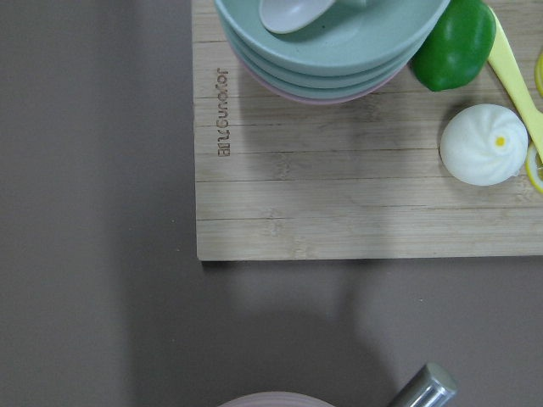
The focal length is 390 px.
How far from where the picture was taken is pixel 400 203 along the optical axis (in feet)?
1.015

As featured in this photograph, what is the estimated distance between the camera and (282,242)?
1.027 ft

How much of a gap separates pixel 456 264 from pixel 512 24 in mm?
194

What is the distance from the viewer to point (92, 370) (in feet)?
1.089

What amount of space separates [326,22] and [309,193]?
0.124 meters

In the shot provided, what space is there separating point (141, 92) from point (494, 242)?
1.017ft

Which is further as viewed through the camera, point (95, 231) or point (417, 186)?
point (95, 231)

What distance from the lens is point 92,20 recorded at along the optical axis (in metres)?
0.330

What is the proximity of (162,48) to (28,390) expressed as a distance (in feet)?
1.026

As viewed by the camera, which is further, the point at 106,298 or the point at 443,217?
the point at 106,298

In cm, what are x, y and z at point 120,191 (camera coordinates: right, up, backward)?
(-12.8, 0.9, -32.9)

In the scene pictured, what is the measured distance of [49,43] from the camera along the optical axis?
332 millimetres

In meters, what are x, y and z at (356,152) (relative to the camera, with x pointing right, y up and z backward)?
(0.067, 0.040, -0.310)

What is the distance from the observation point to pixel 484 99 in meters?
0.306

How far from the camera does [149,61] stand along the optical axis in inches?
12.89

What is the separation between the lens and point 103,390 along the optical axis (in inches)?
13.06

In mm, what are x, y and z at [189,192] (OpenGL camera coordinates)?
(-69, 8, -327)

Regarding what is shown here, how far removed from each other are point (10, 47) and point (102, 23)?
3.25 inches

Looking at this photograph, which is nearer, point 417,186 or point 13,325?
point 417,186

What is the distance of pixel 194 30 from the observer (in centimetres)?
31.3

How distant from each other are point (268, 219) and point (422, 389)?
0.162 m
